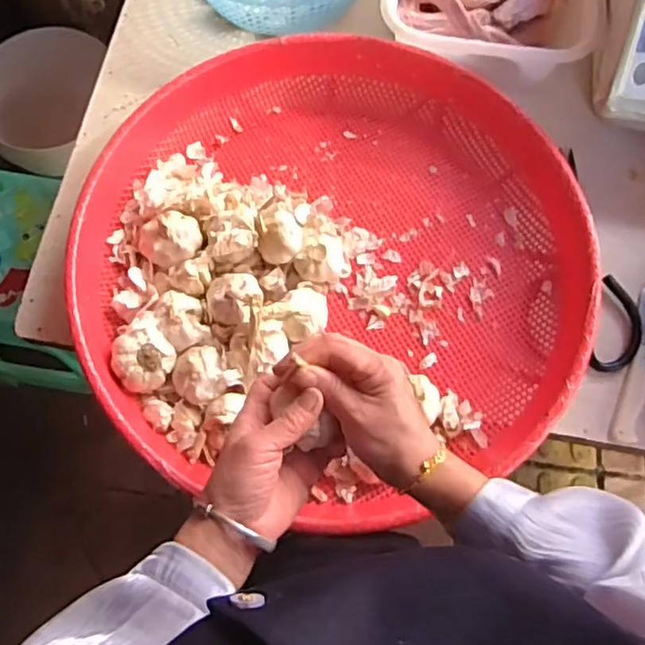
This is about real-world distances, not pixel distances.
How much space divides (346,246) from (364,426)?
276 mm

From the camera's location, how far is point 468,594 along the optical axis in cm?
29.6

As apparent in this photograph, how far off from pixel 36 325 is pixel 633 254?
65.5 cm

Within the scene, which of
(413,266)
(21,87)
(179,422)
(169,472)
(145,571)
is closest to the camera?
(145,571)

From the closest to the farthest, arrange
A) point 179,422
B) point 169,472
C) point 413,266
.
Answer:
point 169,472 < point 179,422 < point 413,266

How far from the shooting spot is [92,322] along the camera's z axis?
59.1 centimetres

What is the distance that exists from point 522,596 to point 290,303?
0.367m

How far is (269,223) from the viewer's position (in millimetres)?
621

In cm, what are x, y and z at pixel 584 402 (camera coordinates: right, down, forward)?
(25.9, 7.8, 63.3)

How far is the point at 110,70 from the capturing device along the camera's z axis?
72.3 cm

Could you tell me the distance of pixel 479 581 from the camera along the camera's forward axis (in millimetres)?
302

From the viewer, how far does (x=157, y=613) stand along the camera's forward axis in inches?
15.22

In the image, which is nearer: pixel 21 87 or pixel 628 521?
pixel 628 521

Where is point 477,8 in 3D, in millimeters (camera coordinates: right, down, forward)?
(177, -361, 697)

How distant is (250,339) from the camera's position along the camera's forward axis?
590 millimetres

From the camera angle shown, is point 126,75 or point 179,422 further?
point 126,75

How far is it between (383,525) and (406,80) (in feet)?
1.573

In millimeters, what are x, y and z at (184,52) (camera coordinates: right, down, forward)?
(-170, -334, 734)

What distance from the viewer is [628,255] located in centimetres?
70.2

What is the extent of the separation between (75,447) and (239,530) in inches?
38.65

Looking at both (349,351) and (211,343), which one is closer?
(349,351)

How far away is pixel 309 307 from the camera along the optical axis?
2.020 ft

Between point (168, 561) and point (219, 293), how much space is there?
275 millimetres
